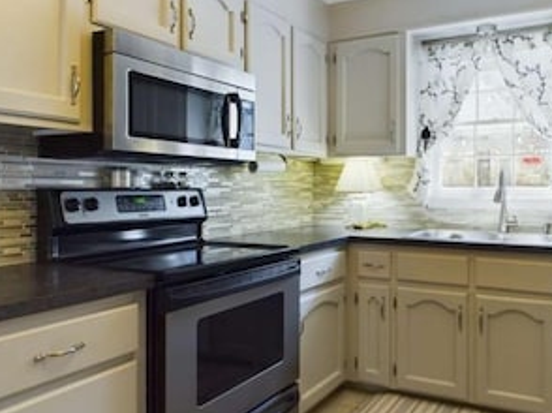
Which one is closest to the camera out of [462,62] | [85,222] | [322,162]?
[85,222]

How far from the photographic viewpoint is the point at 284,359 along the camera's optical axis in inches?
83.8

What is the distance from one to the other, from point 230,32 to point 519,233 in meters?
1.91

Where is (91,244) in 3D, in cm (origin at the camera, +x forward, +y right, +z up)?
(204, -66, -13)

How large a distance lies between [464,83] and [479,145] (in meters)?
0.40

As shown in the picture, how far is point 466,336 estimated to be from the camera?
93.5 inches

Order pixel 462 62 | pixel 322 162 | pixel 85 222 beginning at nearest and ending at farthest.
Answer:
1. pixel 85 222
2. pixel 462 62
3. pixel 322 162

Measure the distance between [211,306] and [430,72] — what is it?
6.84ft

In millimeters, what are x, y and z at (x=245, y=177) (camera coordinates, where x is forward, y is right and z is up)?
(2890, -149, 173)

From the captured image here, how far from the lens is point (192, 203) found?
2.45 m

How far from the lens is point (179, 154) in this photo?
1.97 metres

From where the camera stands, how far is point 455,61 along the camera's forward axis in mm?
2910

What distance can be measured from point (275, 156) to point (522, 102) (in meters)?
1.51

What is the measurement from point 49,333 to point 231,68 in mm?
1299

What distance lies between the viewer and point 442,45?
2964 mm

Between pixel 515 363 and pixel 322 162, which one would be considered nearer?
pixel 515 363

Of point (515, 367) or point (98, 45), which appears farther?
point (515, 367)

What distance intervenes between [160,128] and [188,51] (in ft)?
1.30

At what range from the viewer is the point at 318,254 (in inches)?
97.9

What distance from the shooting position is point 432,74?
2.98 metres

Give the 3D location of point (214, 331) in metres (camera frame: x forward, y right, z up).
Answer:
(1.79, -0.19, -0.42)

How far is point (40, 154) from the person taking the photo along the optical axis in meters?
1.96
